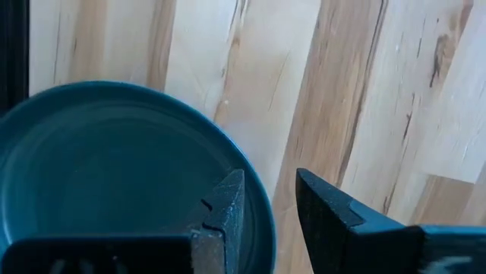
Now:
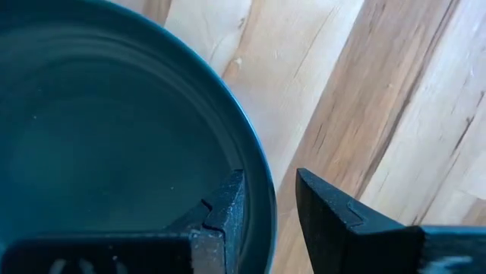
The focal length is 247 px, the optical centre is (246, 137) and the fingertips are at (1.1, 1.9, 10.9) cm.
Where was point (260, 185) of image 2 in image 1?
[258, 198]
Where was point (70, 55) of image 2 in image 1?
[97, 119]
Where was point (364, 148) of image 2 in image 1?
[335, 150]
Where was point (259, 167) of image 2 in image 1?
[253, 182]
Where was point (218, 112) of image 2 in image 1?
[217, 144]
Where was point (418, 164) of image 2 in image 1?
[378, 156]
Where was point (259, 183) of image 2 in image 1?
[256, 193]
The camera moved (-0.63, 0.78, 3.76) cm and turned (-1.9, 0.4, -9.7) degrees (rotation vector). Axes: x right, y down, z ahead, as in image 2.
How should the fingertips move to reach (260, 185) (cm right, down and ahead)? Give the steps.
In image 1: (258, 198)
Lens distortion: small
With the camera's turn undone = (258, 198) rotated by (1.9, -0.4, 9.7) degrees = (247, 190)
Shift in x = 247 - 260 = -13 px
Pixels from centre = 247 - 246 = 1 px
Depth = (focal length * move right - pixels from centre * move ahead) / shift = (247 * (-0.63) - 1 * 3.76) / (-13) = (-155.61 - 3.76) / (-13) = -159.37 / (-13) = 12.3 cm
Right of the camera = (x - centre x) * depth / focal length = (260 - 246) * 12.3 / 247 = 0.7 cm
Down from the camera = (y - centre y) * depth / focal length = (185 - 137) * 12.3 / 247 = 2.4 cm
Offset = (right, down, depth) - fingertips = (0.7, 2.4, 12.3) - (1.1, 1.9, 10.9) = (-0.4, 0.5, 1.4) cm
If I closed now, would that point be between the fingertips? maybe
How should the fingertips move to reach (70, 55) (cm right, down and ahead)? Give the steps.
In image 1: (97, 119)
Lens distortion: small
With the camera's turn undone = (97, 119) rotated by (1.9, -0.4, 9.7) degrees = (100, 85)
Shift in x = 100 - 70 = 30 px
Pixels from centre = 100 - 246 = -146 px
Depth = (focal length * move right - pixels from centre * move ahead) / shift = (247 * (-0.63) - (-146) * 3.76) / 30 = (-155.61 - (-548.96)) / 30 = 393.35 / 30 = 13.1 cm
Right of the camera ~ -9.5 cm
Down from the camera ~ -4.4 cm
Offset = (right, down, depth) - fingertips = (-9.5, -4.4, 13.1) - (1.1, 1.9, 10.9) = (-10.6, -6.3, 2.2) cm
If I closed now, would that point be between the fingertips? no
